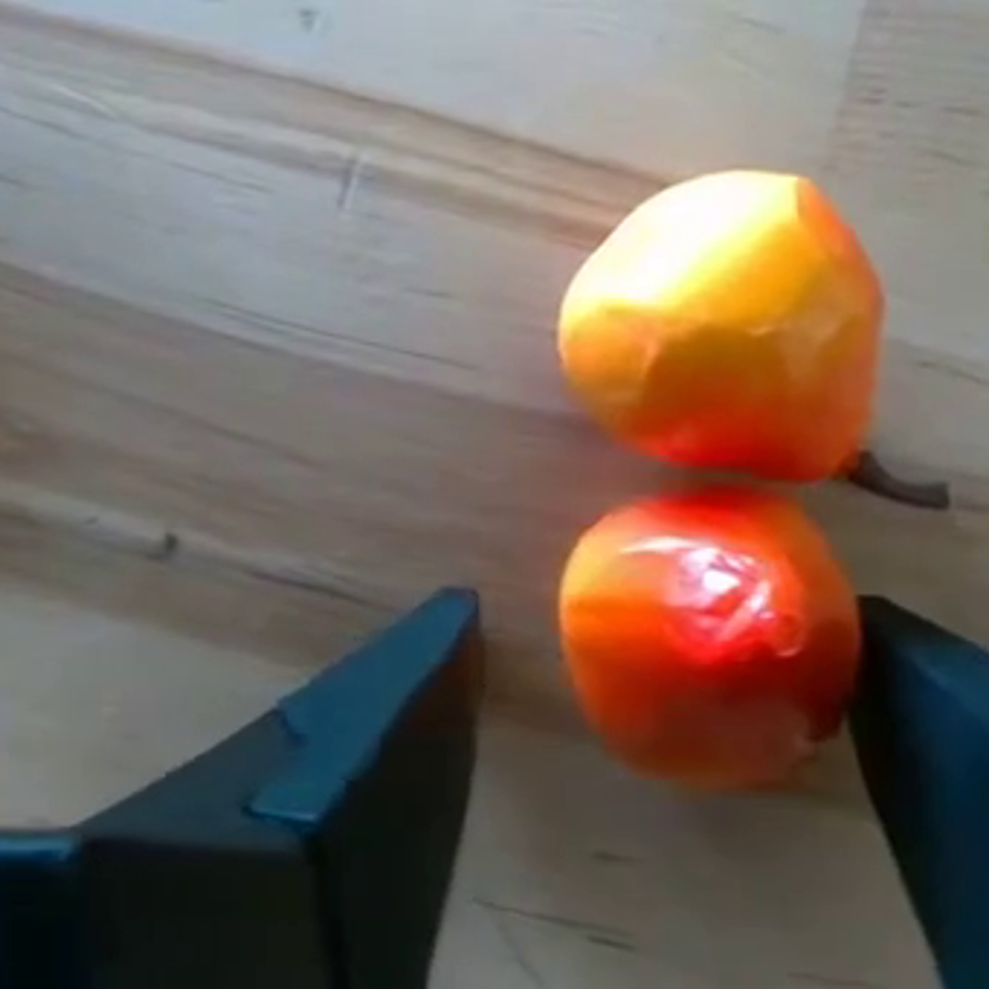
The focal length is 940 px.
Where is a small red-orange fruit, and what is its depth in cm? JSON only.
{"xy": [709, 636], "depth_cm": 7.9}
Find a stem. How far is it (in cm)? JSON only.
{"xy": [897, 485], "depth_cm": 10.7}
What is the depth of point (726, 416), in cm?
7.9
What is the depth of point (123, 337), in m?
0.099
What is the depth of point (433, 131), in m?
0.104
